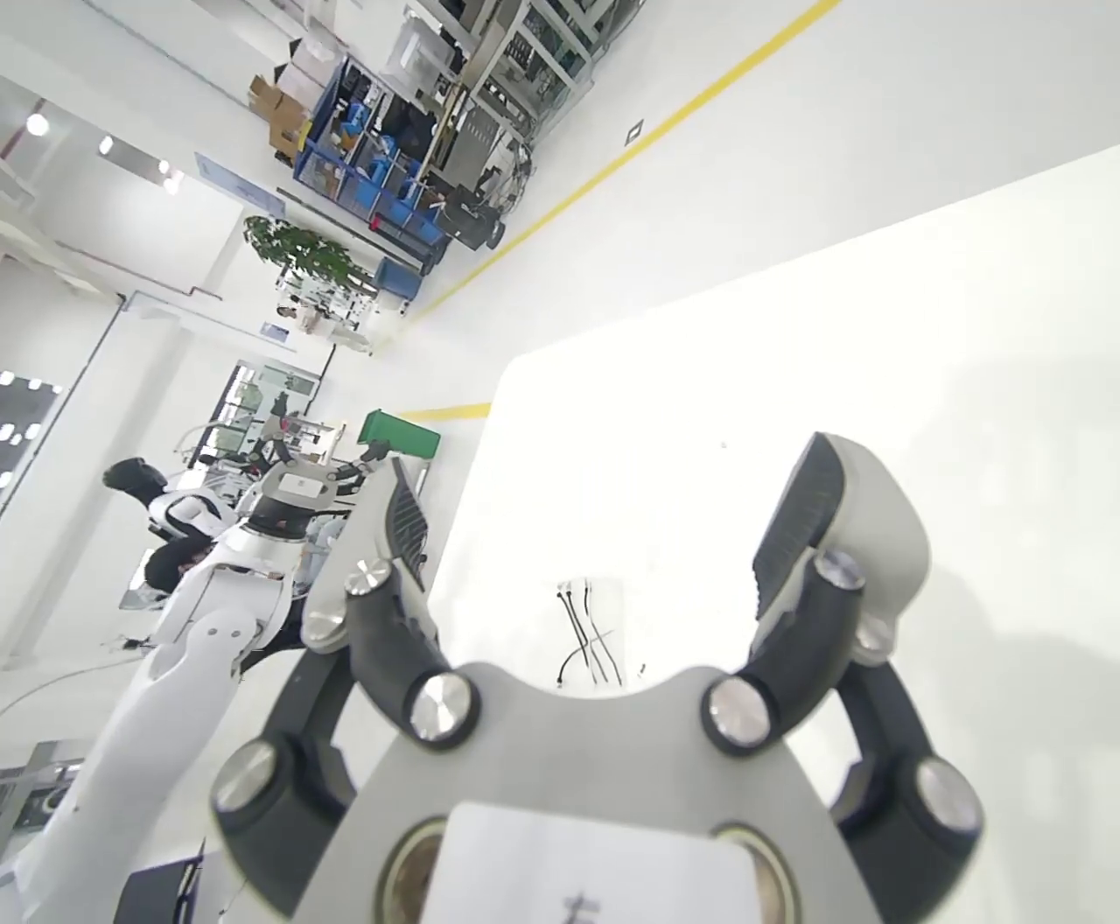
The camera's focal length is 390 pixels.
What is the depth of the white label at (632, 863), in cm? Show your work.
Physical size ≈ 3.6 cm
Edges: (437, 863), (752, 863)
Size in pixels = 752 - 437 = 315 px
Distance = focal length · physical size / size in pixels = 390 · 3.6 / 315 = 4.5 cm
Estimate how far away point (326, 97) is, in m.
4.172
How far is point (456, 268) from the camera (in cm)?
426.3
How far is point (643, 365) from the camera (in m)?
0.468
